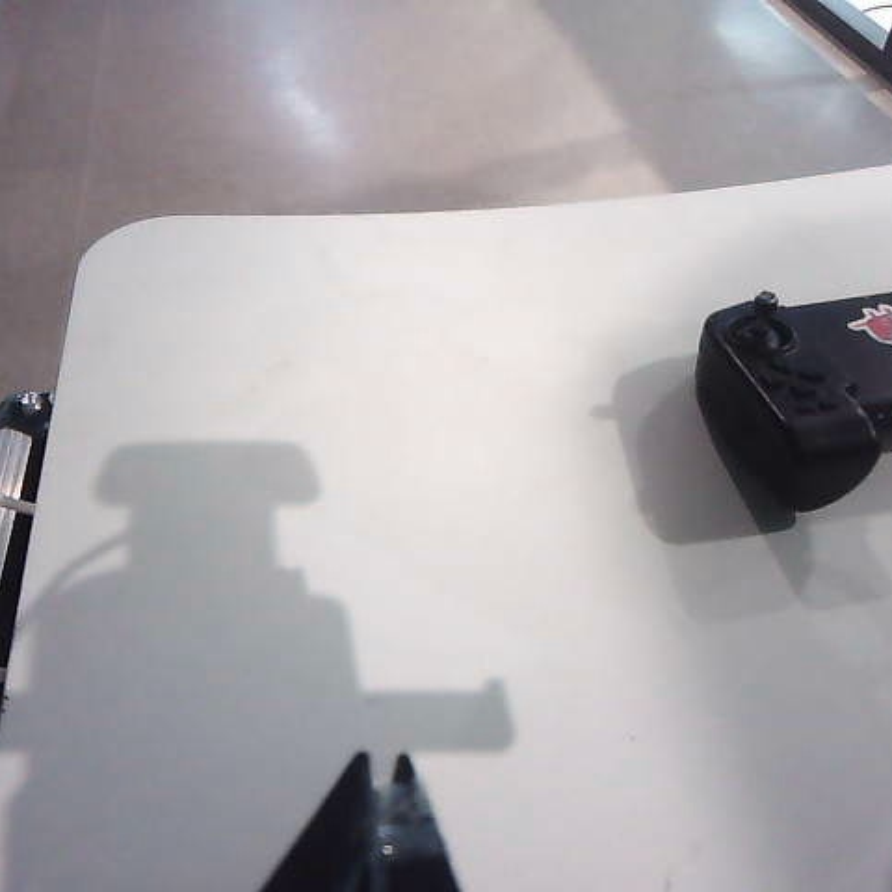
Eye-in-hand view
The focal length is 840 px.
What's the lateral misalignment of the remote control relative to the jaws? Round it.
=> 15 cm to the right
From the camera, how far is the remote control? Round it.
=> Approximately 35 cm
